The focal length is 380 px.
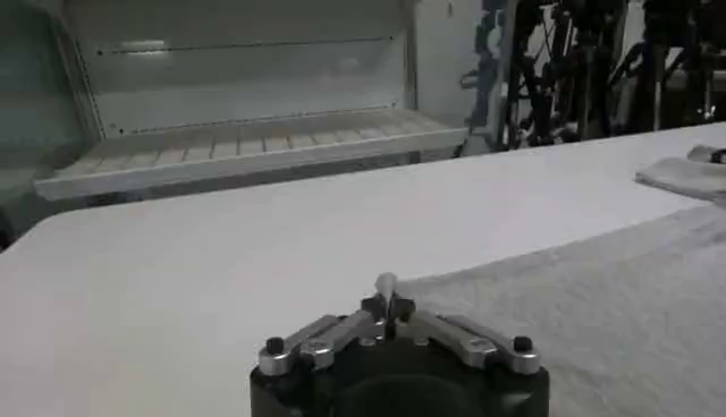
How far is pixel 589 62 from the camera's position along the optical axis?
1116 millimetres

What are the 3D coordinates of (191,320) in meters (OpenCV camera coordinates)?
(-0.106, 0.065, 0.228)

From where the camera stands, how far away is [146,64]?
979mm

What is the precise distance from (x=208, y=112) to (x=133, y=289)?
91.9cm

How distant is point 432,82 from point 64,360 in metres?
1.127

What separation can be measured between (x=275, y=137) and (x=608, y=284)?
822 millimetres

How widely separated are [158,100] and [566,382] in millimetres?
1137

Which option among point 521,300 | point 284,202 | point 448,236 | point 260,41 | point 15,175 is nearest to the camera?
point 521,300

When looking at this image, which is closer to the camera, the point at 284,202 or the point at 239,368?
the point at 239,368

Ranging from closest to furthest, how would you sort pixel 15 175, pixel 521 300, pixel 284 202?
pixel 521 300 → pixel 284 202 → pixel 15 175

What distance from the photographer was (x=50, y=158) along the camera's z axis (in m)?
0.785

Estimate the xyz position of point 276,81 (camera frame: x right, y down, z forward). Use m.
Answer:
(-0.256, -0.386, 1.088)

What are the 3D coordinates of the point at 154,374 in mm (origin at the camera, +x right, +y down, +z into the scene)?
(-107, 83, 191)

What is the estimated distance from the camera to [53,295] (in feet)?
0.843

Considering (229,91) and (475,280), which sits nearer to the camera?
(475,280)

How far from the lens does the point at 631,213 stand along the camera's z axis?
12.99 inches

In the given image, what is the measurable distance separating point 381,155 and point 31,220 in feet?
2.275

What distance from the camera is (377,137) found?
2.922 ft

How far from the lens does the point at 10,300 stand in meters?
0.253

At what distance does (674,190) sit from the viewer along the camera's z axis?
0.369 metres

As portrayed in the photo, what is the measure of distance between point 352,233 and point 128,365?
180 millimetres

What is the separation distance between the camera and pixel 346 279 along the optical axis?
0.260m

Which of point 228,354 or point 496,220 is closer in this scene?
point 228,354
